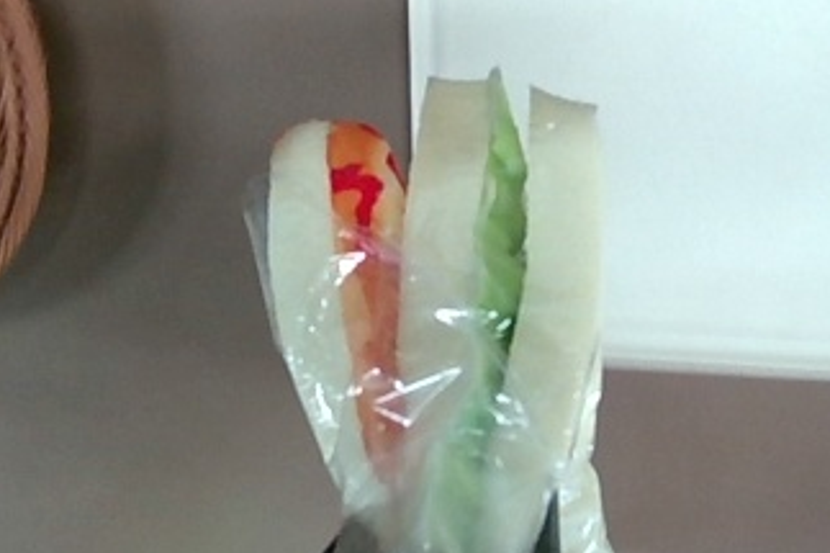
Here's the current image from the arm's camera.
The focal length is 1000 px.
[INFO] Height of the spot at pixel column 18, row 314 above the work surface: 0.000 meters
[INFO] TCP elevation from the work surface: 0.326 meters
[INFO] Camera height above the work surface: 0.459 meters
